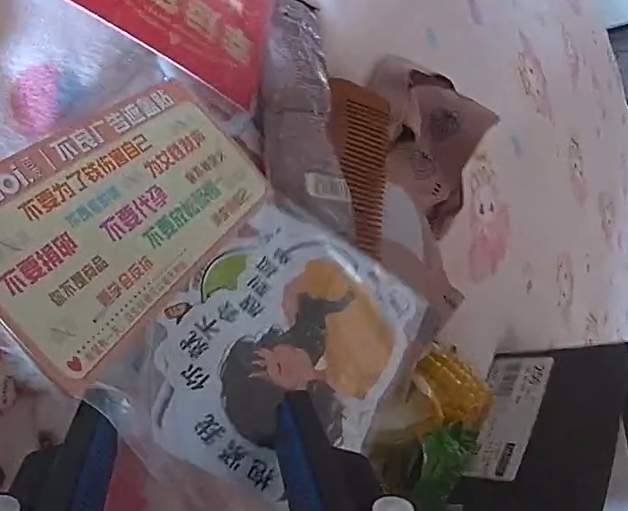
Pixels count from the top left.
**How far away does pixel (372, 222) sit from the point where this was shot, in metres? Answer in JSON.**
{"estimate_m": 0.247}

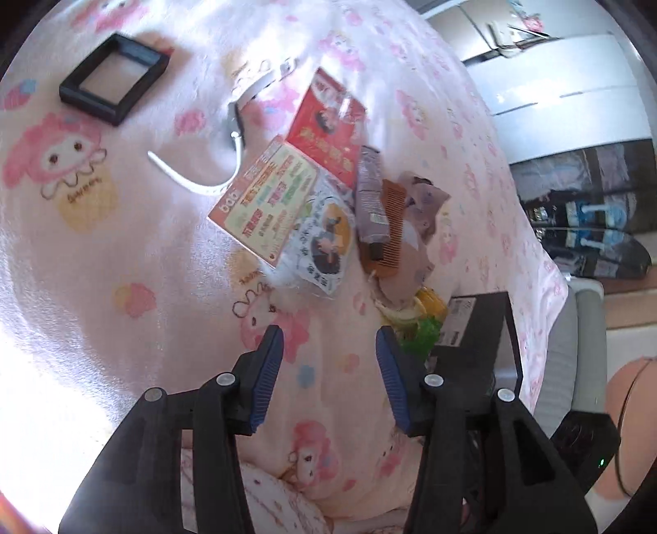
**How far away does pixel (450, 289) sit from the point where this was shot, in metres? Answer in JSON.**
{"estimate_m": 0.385}

